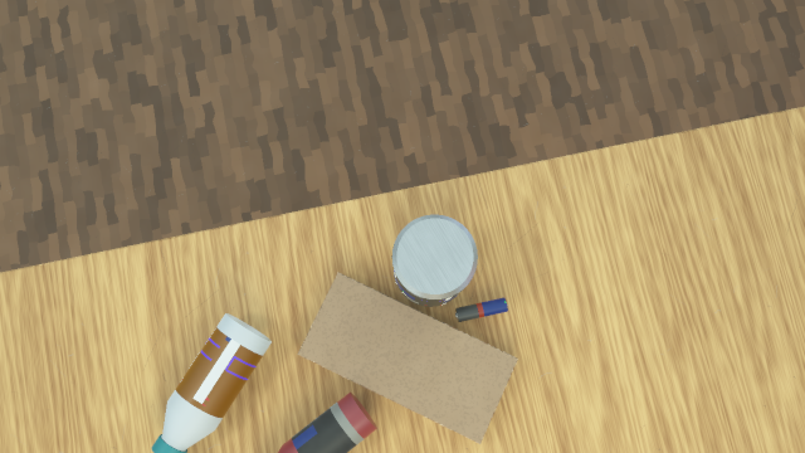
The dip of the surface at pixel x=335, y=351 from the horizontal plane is 0°.
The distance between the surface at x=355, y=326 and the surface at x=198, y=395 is 157 millimeters.
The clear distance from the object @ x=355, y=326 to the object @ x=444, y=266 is 6 millimeters.
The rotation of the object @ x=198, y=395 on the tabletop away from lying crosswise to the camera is 58°.
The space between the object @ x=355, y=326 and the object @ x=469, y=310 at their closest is 8 millimeters.
